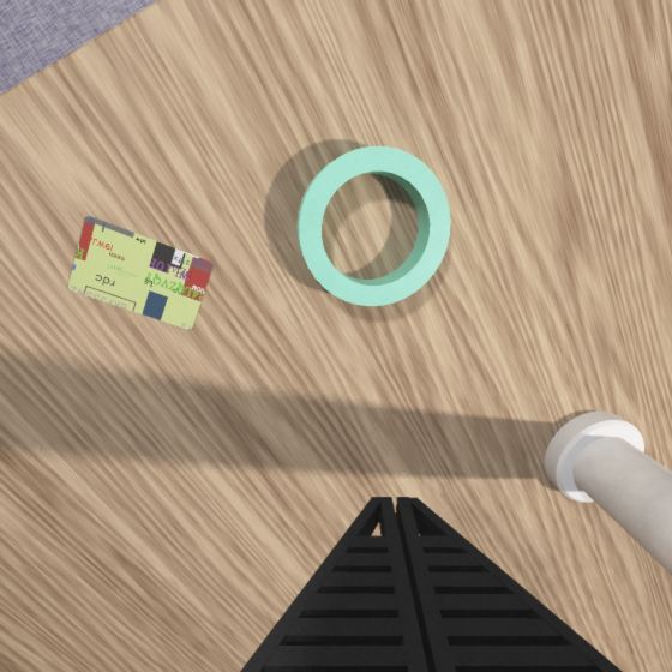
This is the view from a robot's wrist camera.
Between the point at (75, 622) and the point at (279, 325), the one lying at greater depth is the point at (75, 622).
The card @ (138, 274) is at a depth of 11.3 inches.
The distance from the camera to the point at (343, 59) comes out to 10.5 inches.
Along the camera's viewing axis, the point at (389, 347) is 13.2 inches out.
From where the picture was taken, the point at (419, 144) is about 11.4 inches away.
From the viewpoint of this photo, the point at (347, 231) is 11.8 inches away.
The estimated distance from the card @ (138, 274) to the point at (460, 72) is 10.3 inches.
